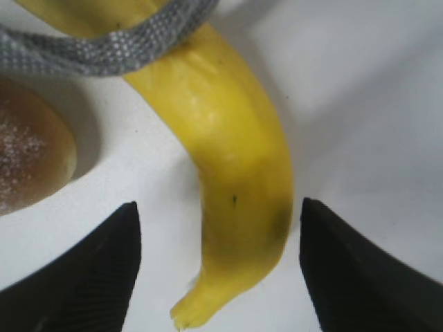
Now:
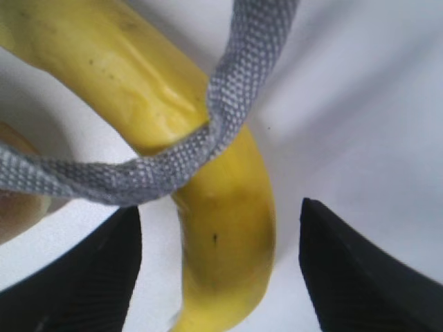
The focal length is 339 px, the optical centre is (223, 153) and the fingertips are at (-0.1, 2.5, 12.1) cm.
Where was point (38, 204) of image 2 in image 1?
[64, 167]
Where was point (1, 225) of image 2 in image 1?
[31, 185]
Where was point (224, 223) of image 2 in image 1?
[243, 185]
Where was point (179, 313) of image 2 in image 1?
[198, 276]
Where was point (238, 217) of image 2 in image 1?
[257, 180]
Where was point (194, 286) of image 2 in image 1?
[213, 247]
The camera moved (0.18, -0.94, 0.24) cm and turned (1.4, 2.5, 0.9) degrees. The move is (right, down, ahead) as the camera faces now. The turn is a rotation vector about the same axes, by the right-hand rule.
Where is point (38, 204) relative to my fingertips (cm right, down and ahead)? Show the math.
Match in image 1: (64, 167)
Lens distortion: small
With the camera's turn undone = (64, 167) rotated by (-1.4, -2.5, -0.9) degrees = (46, 178)
Disparity in y = 178 - 204 = -26 px
Pixels from centre = 178 - 153 = 25 px
Depth = (focal length * move down - pixels from centre * move ahead) / disparity = (339 * (-0.94) - 25 * 0.24) / (-26) = (-318.66 - 6) / (-26) = -324.66 / (-26) = 12.5 cm
Right of the camera = (x - centre x) * depth / focal length = (38 - 223) * 12.5 / 339 = -6.8 cm
Down from the camera = (y - centre y) * depth / focal length = (204 - 153) * 12.5 / 339 = 1.9 cm
From the fingertips = (right, down, depth) - fingertips = (-6.8, 1.9, 12.5) - (-0.1, 2.5, 12.1) = (-6.7, -0.6, 0.4) cm
Between the fingers? no
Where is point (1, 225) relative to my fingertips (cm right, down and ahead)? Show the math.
Match in image 1: (31, 185)
Lens distortion: small
With the camera's turn undone = (31, 185) rotated by (-1.4, -2.5, -0.9) degrees = (11, 198)
Disparity in y = 198 - 225 = -27 px
Pixels from centre = 198 - 153 = 45 px
Depth = (focal length * move down - pixels from centre * move ahead) / disparity = (339 * (-0.94) - 45 * 0.24) / (-27) = (-318.66 - 10.8) / (-27) = -329.46 / (-27) = 12.2 cm
Right of the camera = (x - centre x) * depth / focal length = (1 - 223) * 12.2 / 339 = -8.0 cm
Down from the camera = (y - centre y) * depth / focal length = (225 - 153) * 12.2 / 339 = 2.6 cm
From the fingertips = (right, down, depth) - fingertips = (-8.0, 2.6, 12.2) - (-0.1, 2.5, 12.1) = (-7.9, 0.1, 0.1) cm
Between the fingers? no
